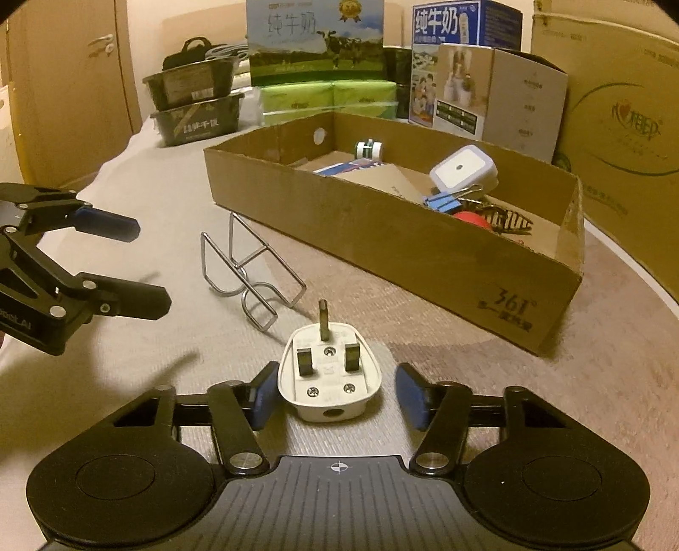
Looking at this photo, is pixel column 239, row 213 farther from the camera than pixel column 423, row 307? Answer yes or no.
yes

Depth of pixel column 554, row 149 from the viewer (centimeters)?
33.4 cm

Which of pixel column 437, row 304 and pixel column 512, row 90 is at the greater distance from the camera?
pixel column 512, row 90

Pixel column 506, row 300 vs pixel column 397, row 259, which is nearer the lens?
pixel column 506, row 300

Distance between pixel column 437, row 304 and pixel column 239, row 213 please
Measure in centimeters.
20.9 cm

